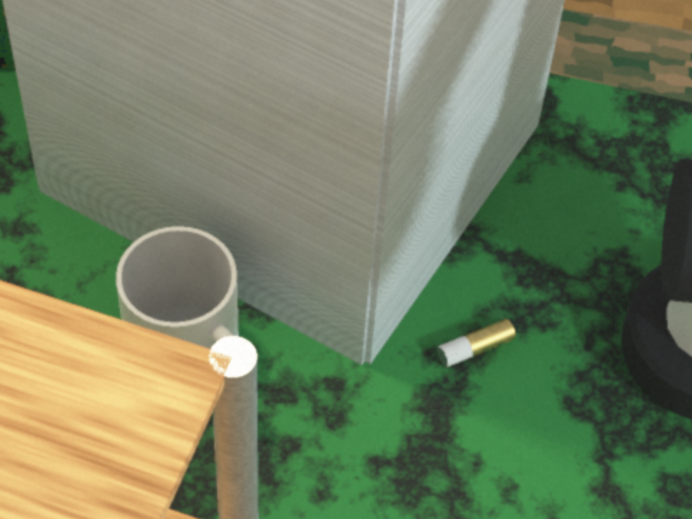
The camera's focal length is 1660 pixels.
[request] i need the depth for the battery seen at column 476, row 342
A: 603 millimetres
B: 1069 millimetres
[reply] B
[request] Which is closer to the camera if you compare the surface at column 252, row 352 and the surface at column 167, row 125?
A: the surface at column 167, row 125
B: the surface at column 252, row 352
[reply] B
[request] How far do you reckon the battery seen at column 476, row 342 is from the surface at column 160, row 198?
A: 223 millimetres
B: 102 millimetres
[reply] A
[request] From the camera, how far is the surface at column 66, row 209?
A: 234 millimetres
B: 1132 millimetres
C: 515 millimetres
[reply] B
